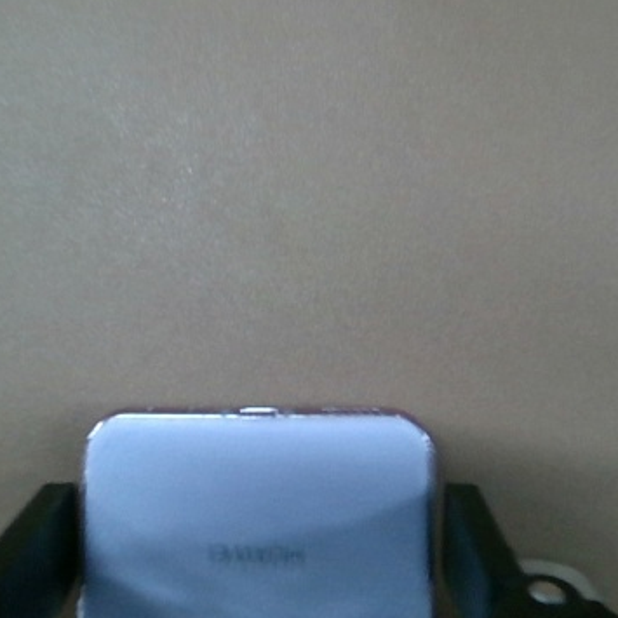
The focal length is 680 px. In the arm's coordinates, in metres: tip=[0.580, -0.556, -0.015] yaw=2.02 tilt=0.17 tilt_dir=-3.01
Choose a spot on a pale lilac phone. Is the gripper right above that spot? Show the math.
Pale lilac phone: at (260, 538)
Where the gripper would land: (260, 504)
Error right in the picture: about 0.001 m
Error up in the picture: about 0.006 m, after correcting for the viewing angle (in raw pixels, the point is below the landing spot)
Picture right, in the arm's axes = (cos(yaw), sin(yaw)) = (cos(2.02), sin(2.02)) = (-0.434, 0.901)
Picture up, in the arm's axes = (-sin(yaw), cos(yaw)) = (-0.901, -0.434)
Move = error right * picture right + error up * picture up = 0.001 * (-0.434, 0.901) + 0.006 * (-0.901, -0.434) = (-0.006, -0.002) m
Goal = tip + move = (0.580, -0.556) + (-0.006, -0.002) = (0.574, -0.558) m
Distance to move = sqrt((-0.006)^2 + (-0.002)^2) = 0.006 m
Lined up (within 0.02 m)? 0.006 < 0.02, so yes
